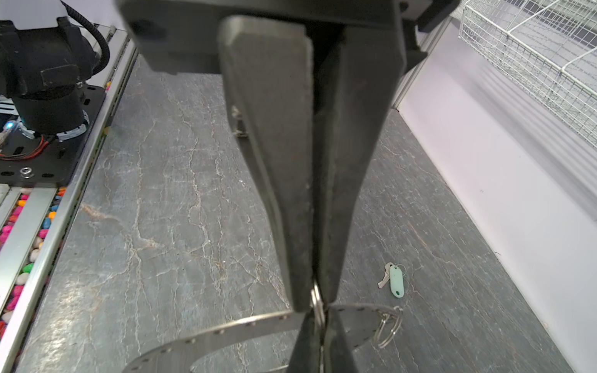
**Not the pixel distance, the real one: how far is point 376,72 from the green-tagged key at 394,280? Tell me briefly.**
About 0.396 meters.

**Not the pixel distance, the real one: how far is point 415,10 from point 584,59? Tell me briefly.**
About 0.596 meters.

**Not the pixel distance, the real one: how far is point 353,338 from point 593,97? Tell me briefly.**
About 0.420 meters.

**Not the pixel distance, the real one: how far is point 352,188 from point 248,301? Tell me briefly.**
About 0.288 meters.

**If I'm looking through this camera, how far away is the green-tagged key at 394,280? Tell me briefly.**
Close to 0.402 meters.

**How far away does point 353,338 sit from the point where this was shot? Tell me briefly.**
Depth: 0.131 meters.

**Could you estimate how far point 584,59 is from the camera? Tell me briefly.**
0.409 meters.

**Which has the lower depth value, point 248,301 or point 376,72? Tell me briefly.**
Going with point 376,72.

